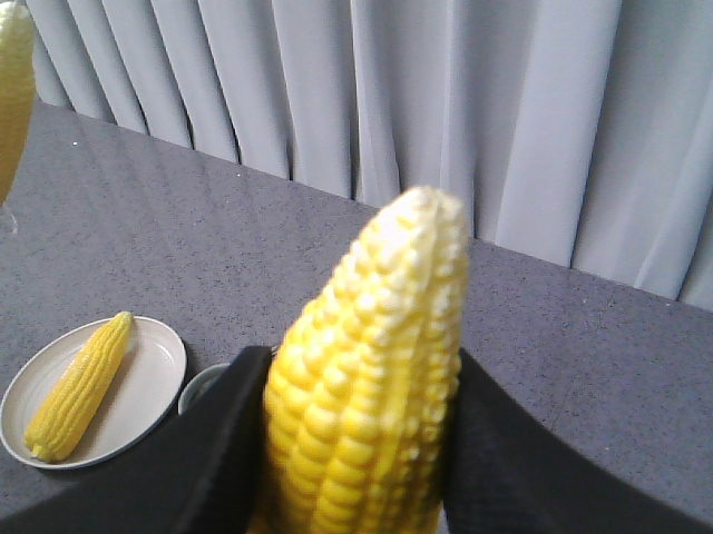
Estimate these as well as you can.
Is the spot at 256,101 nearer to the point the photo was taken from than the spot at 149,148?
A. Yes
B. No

A

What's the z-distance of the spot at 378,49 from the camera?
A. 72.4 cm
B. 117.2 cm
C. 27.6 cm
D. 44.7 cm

A

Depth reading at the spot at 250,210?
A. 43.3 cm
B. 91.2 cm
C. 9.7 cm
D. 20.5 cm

B

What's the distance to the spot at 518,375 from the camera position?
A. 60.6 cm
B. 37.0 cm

A

